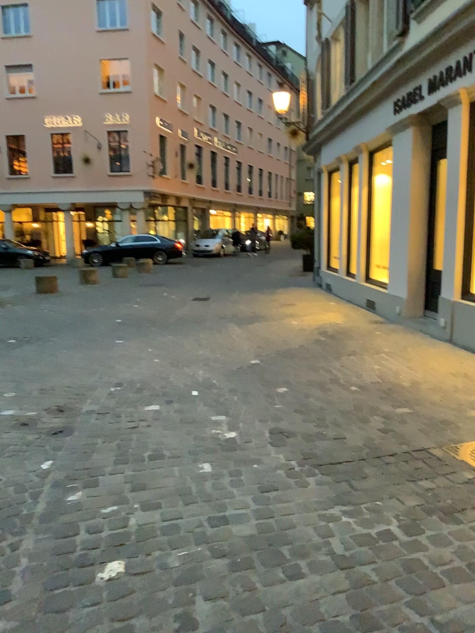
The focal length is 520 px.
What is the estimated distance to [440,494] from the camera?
8.27ft

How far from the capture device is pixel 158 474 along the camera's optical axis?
9.33ft

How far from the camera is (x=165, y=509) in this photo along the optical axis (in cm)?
248

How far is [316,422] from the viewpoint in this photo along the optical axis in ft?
11.6

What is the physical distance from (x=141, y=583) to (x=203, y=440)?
1379 millimetres

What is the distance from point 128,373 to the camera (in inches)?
193

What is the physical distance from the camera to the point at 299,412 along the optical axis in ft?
12.3

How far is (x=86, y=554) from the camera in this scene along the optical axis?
2.15 meters

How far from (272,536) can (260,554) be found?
0.42 feet

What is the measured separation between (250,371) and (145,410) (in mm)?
1310

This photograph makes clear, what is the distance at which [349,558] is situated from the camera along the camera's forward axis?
6.77 ft

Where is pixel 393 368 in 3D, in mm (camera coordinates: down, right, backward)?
(534, 1422, -4746)

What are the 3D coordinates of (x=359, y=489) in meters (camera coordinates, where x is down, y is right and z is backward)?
(0.90, 0.61, -2.61)

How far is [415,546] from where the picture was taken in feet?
6.95

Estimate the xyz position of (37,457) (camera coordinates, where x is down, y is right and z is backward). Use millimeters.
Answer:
(878, -1183, -3107)

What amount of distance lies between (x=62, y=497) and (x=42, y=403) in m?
1.63

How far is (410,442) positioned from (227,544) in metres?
1.45
